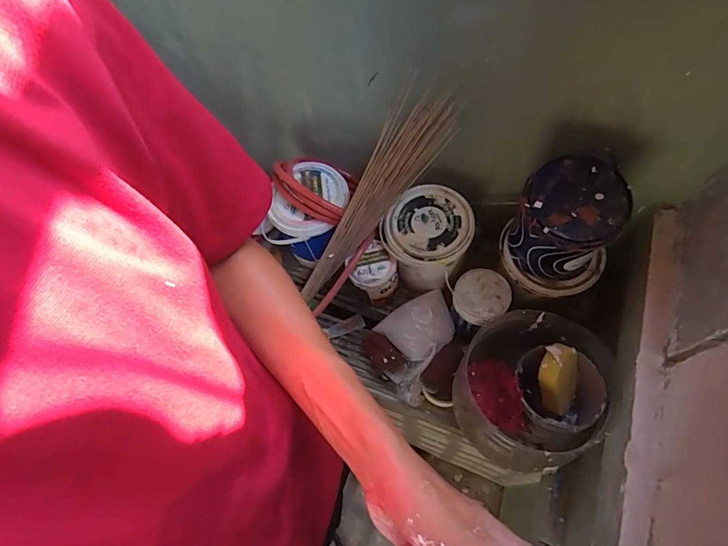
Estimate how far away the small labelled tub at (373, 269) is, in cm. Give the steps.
Opposite edges: (383, 244), (353, 284)
Physical size ≈ 10.7 cm
Size in the image = √((383 - 353)² + (284 - 244)²) = 50 px
Focal length ≈ 420 px
Distance = focal length × physical size / size in the image = 420 × 10.7 / 50 = 89.9 cm
